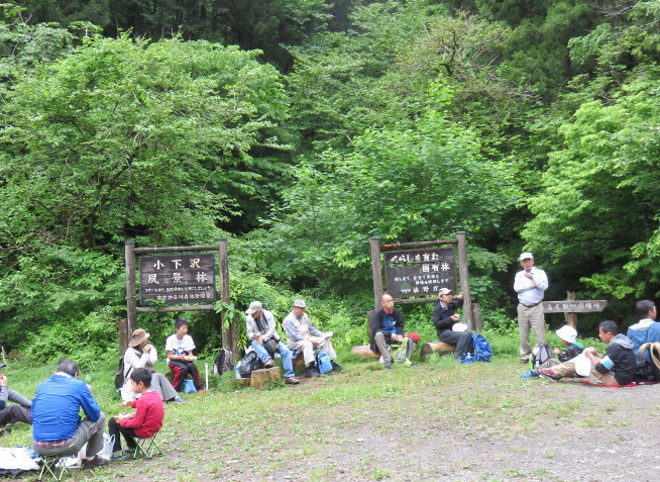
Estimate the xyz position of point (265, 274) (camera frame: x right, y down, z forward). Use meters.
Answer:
(-1.48, 0.77, 15.77)

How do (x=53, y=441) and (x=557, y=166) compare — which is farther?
(x=557, y=166)

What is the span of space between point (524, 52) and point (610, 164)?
8.71 m

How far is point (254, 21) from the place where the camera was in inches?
994

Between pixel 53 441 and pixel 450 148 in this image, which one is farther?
pixel 450 148

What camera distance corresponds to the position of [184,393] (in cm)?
1018

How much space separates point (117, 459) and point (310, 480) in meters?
2.17

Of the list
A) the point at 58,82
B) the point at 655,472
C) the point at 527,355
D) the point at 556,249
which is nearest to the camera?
the point at 655,472

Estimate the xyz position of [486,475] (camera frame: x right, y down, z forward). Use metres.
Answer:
(1.25, 1.86, 5.48)

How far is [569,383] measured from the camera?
8981mm

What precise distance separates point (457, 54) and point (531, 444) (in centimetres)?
1602

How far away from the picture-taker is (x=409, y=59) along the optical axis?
20.9 meters

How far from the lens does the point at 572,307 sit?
10638mm

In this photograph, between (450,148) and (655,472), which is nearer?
(655,472)

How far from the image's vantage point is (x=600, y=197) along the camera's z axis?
15.4 m

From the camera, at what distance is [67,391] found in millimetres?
6189

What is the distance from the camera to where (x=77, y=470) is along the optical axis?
6339 mm

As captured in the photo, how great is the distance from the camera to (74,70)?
13.7m

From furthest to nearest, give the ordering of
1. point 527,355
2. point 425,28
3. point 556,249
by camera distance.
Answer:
point 425,28
point 556,249
point 527,355

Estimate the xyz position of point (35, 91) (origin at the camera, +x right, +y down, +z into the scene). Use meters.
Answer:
(-5.80, -2.95, 13.43)

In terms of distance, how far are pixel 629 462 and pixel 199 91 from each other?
1207cm

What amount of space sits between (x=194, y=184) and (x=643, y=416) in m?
11.8

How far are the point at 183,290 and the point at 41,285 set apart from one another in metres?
4.18
